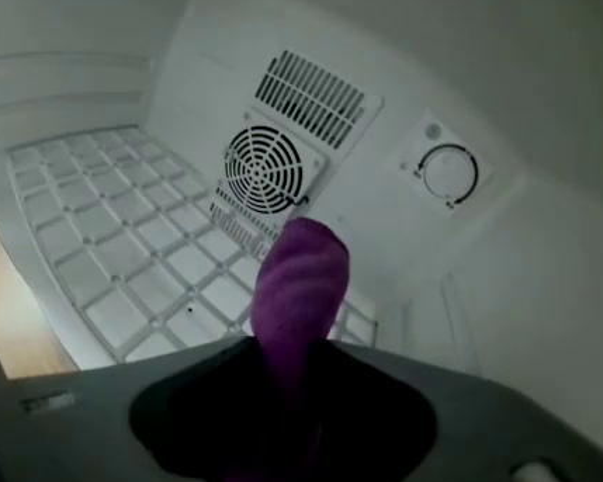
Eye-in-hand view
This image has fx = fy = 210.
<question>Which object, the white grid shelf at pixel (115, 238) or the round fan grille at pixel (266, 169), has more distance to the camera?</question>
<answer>The round fan grille</answer>
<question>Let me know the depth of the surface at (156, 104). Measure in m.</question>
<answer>About 0.186 meters</answer>
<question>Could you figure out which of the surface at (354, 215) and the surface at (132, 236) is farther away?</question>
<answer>The surface at (354, 215)</answer>
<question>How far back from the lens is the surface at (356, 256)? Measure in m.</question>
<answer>About 0.194 meters</answer>
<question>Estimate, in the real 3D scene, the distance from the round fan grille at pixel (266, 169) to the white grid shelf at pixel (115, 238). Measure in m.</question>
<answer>About 0.128 meters</answer>
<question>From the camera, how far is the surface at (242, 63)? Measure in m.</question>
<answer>About 0.148 meters</answer>
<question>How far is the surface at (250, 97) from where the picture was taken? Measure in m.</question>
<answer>About 0.162 meters</answer>
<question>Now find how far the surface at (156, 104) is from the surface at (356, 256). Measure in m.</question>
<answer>About 0.277 meters</answer>
